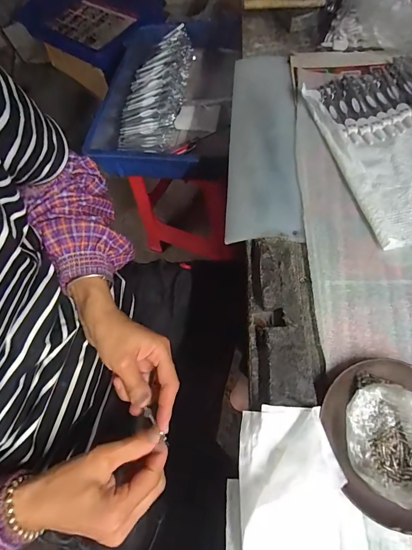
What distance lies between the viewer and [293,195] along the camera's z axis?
378 millimetres

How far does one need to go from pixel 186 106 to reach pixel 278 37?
0.23 m

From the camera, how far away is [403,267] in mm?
327

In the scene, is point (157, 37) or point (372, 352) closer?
point (372, 352)

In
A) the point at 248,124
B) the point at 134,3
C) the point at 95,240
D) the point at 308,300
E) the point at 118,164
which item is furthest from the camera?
the point at 134,3

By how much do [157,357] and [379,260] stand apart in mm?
258

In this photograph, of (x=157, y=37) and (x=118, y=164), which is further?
(x=157, y=37)

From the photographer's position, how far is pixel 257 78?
18.78 inches

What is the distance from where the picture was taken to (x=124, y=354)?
1.118 ft

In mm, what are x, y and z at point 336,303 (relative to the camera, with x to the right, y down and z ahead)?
(134, 28, 321)

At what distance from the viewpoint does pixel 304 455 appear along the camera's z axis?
24.8 cm

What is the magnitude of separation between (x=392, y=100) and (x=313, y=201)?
214 mm

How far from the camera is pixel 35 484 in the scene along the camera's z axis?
0.29 meters

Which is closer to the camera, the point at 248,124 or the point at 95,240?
the point at 95,240

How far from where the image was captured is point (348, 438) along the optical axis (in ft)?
0.85

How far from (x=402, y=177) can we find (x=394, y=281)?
142 mm

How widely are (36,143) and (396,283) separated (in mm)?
378

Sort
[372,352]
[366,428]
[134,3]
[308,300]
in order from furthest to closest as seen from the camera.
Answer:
1. [134,3]
2. [308,300]
3. [372,352]
4. [366,428]

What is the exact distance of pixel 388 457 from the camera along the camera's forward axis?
256 mm

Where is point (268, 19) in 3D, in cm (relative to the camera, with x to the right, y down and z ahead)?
(11.3, -45.8, 53.0)

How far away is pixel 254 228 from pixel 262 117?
20.5 centimetres

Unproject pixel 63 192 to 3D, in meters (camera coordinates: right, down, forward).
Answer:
(-0.164, -0.098, 0.379)

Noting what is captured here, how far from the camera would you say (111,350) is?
342 millimetres
